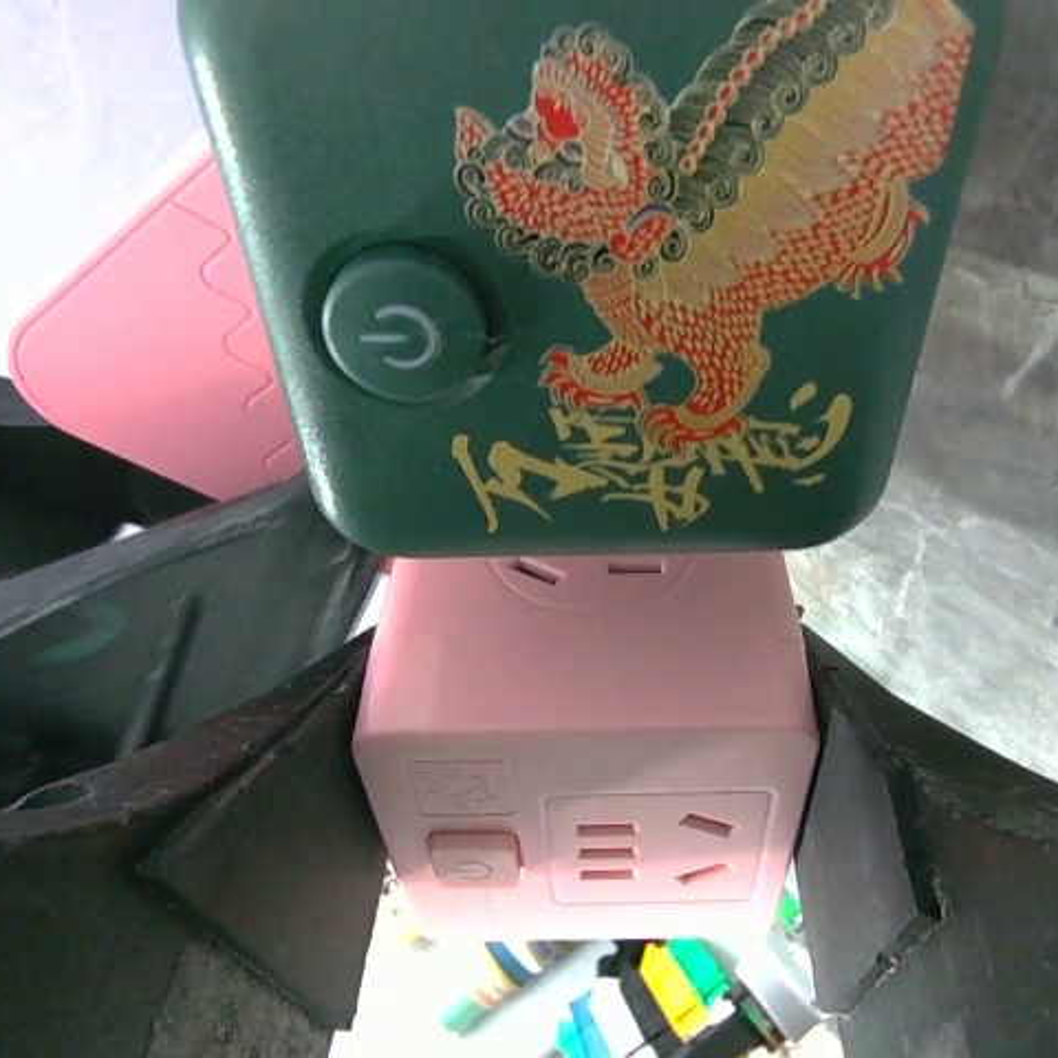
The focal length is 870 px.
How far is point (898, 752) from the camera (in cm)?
8.7
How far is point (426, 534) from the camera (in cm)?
8.5
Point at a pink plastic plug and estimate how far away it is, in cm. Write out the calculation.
Location: (624, 673)
Endpoints: (356, 751), (816, 743)
Size in the image = √((816 − 356)² + (751 − 743)²) = 460 px
Physical size ≈ 5.6 cm
Depth = focal length × physical size / size in the image = 870 × 5.6 / 460 = 10.6 cm
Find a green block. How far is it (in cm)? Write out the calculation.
Location: (655, 221)
Endpoints: (254, 277), (937, 277)
Size in the image = 937 − 254 = 683 px
Physical size ≈ 5.5 cm
Depth = focal length × physical size / size in the image = 870 × 5.5 / 683 = 7.0 cm
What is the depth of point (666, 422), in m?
0.08
